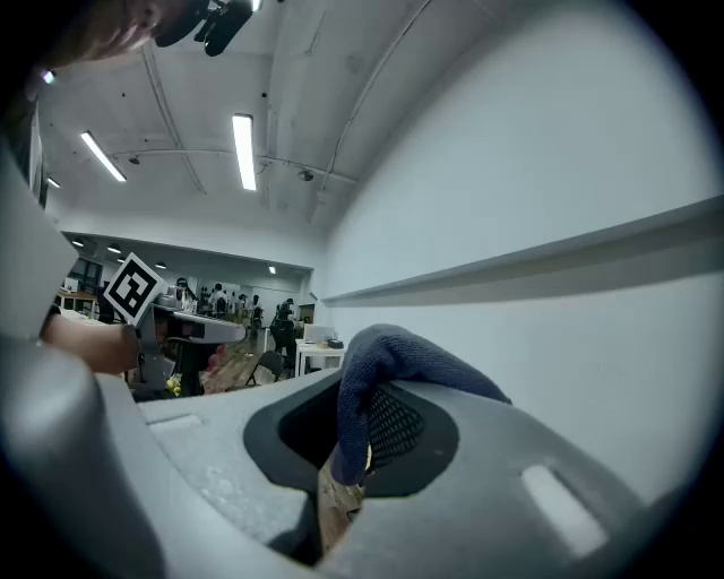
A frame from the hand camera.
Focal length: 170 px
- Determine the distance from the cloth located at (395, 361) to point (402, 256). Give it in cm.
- 110.9 centimeters
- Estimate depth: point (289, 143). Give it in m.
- 1.660 meters
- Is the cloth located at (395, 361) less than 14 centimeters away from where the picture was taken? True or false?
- True
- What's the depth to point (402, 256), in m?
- 1.129 meters
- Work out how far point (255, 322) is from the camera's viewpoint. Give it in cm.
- 413.6 centimeters
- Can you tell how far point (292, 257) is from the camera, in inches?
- 131.0 inches
